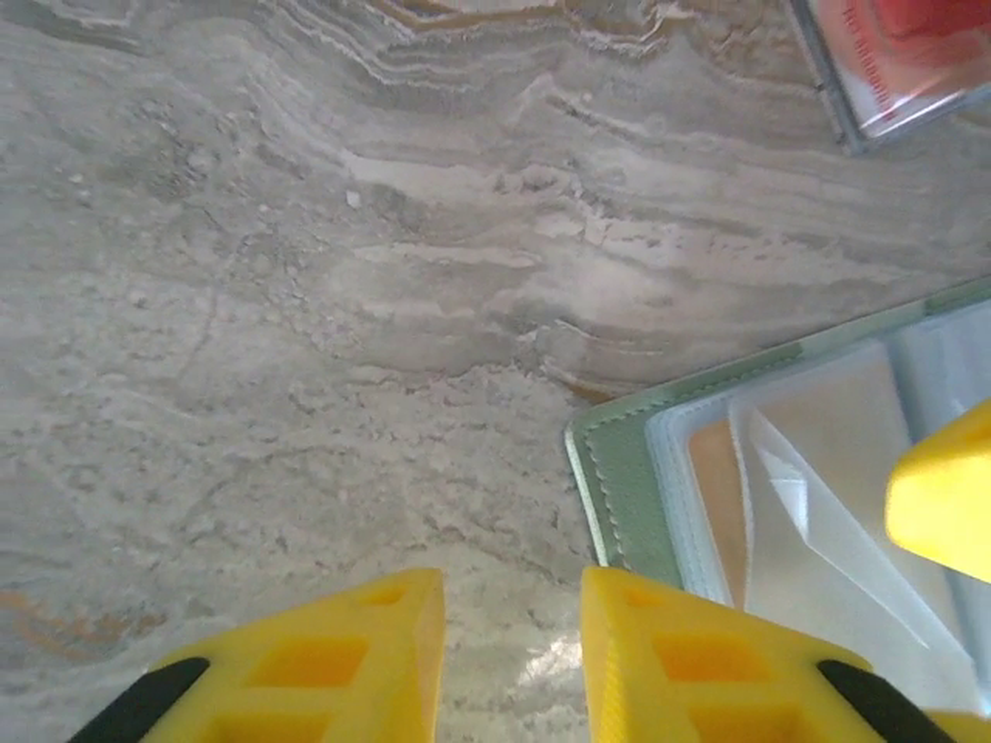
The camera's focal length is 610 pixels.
Query: If the white-and-red card at pixel <901, 53> should be pushed toward the tan card at pixel <713, 479>, do the fingers go on its left or right side in the camera image?
Result: right
Query: If the tan card at pixel <713, 479> drifted to the left in the image, would it gain clearance from the white-and-red card at pixel <901, 53>?
Result: yes
